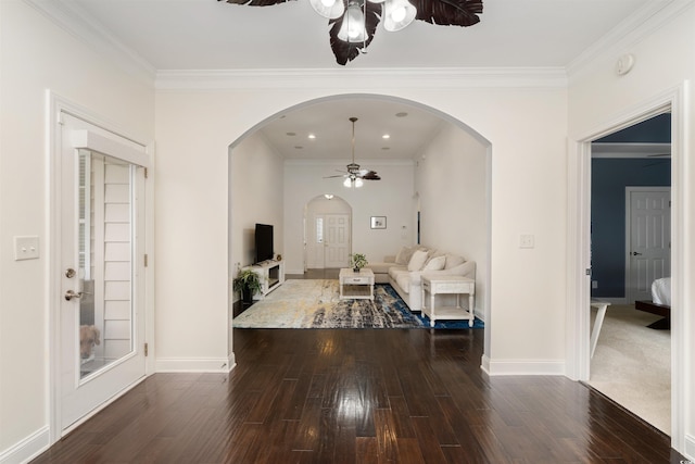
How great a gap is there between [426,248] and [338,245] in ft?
15.3

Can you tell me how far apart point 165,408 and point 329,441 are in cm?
132

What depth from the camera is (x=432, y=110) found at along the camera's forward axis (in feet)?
10.7

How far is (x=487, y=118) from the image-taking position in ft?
10.5

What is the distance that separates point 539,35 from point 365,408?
308cm

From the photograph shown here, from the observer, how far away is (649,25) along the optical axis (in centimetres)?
227

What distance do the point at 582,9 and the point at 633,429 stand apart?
2.81m

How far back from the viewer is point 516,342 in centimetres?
317

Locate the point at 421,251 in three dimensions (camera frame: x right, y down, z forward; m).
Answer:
(1.55, 0.41, 7.14)

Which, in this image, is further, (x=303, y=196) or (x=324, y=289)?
(x=303, y=196)

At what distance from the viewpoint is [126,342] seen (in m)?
2.88

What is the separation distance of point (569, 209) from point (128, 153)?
380 cm

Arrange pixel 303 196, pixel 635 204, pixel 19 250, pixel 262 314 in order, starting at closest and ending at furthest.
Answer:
1. pixel 19 250
2. pixel 262 314
3. pixel 635 204
4. pixel 303 196

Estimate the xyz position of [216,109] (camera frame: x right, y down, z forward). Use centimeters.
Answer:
(-123, -115, 322)

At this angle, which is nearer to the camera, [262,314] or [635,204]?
[262,314]

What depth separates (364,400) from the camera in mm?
2648

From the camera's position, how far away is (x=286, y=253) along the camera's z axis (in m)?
9.98

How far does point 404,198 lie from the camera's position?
32.4 feet

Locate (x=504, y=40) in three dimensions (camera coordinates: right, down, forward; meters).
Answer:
(1.22, -1.48, 2.65)

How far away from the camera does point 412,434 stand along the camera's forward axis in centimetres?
221

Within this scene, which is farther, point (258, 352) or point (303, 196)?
point (303, 196)

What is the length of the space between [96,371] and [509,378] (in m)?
3.37

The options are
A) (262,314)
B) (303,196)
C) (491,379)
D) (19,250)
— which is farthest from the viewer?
(303,196)
